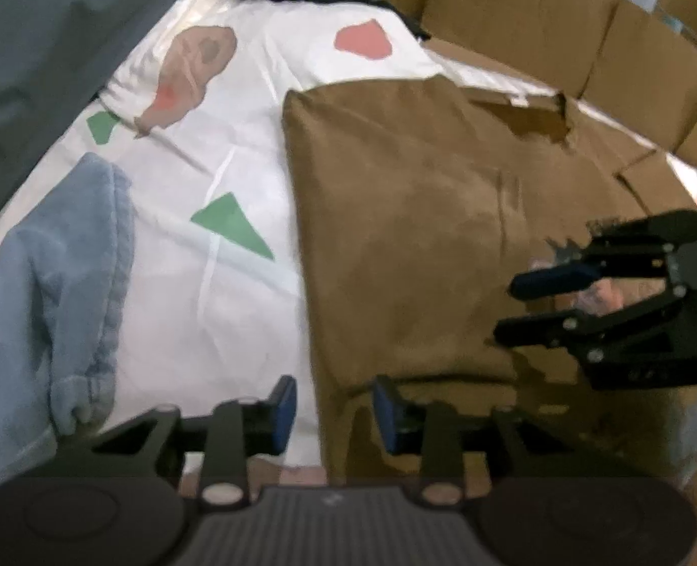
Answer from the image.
### Depth comparison between the white patterned sheet at column 216, row 294 and the surface at column 545, row 240: which is farther?
The surface at column 545, row 240

### So how far is the white patterned sheet at column 216, row 294 from the light blue denim garment at column 34, row 304? Round it.
0.12 m

### Length of the straight line joining the surface at column 39, row 318 and the brown T-shirt at column 418, row 223? Round it.
0.24 m

